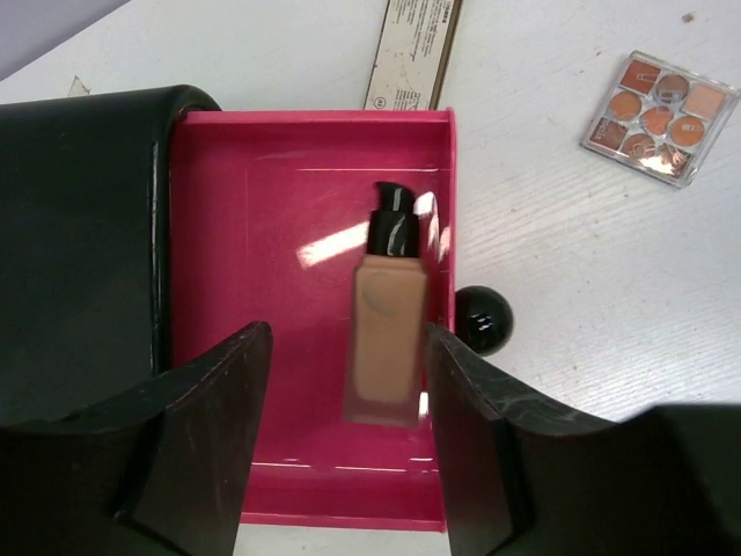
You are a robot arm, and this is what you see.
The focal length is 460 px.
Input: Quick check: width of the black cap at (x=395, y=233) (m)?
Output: 0.020 m
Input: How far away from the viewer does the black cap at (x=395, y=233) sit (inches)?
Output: 7.2 in
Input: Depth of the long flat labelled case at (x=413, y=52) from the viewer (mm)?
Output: 319 mm
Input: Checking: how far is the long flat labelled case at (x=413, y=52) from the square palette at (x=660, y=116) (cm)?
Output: 16.8 cm
